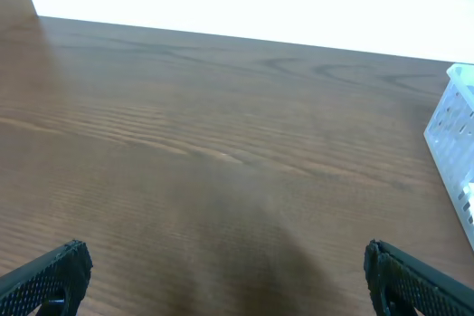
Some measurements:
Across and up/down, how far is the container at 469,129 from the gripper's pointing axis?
right 0.234 metres and down 0.030 metres
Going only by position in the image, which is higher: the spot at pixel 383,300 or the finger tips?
the finger tips
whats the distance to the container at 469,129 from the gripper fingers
0.302 metres
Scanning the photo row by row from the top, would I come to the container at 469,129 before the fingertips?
yes
